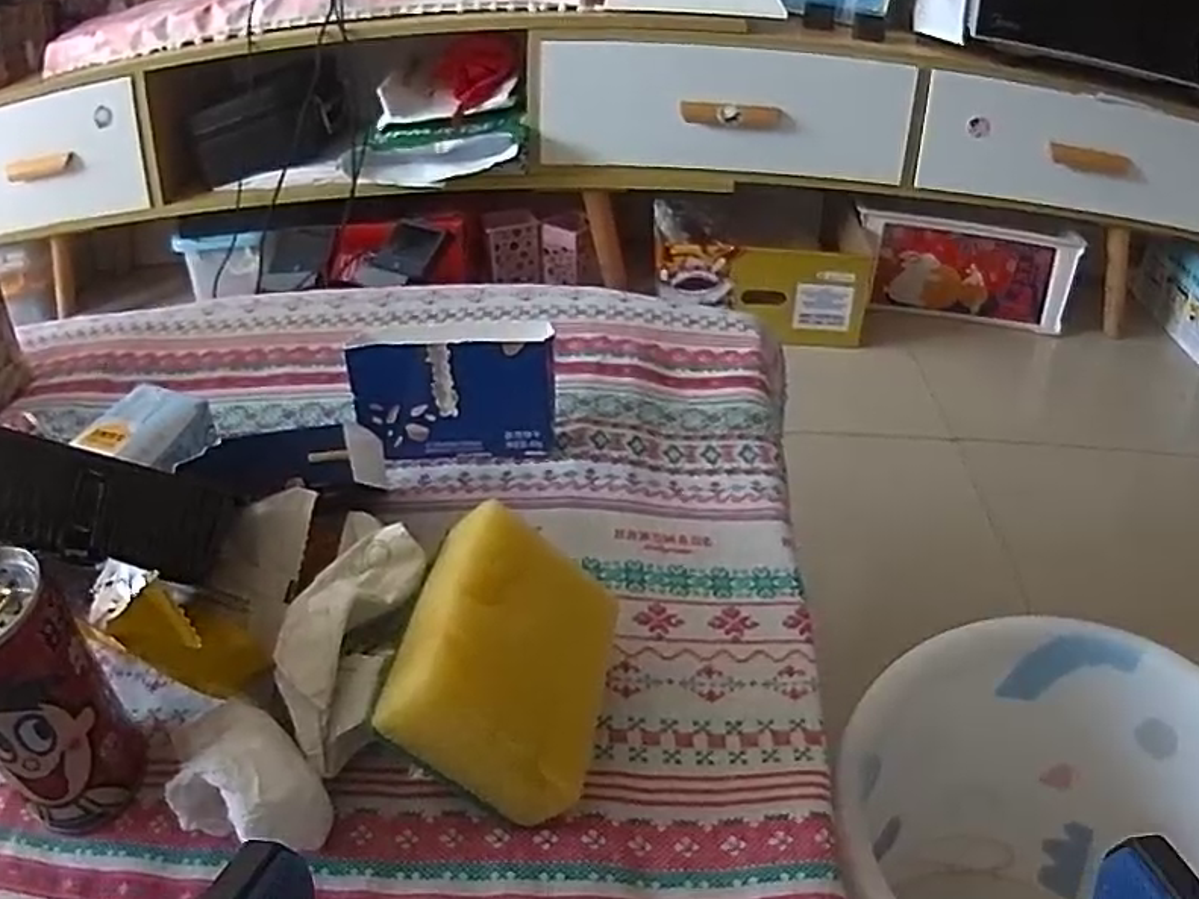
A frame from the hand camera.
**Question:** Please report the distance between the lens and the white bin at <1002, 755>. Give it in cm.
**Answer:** 42 centimetres

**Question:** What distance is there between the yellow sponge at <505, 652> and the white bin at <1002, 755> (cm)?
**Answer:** 25 centimetres

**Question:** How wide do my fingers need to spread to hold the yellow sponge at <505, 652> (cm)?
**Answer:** 6 centimetres

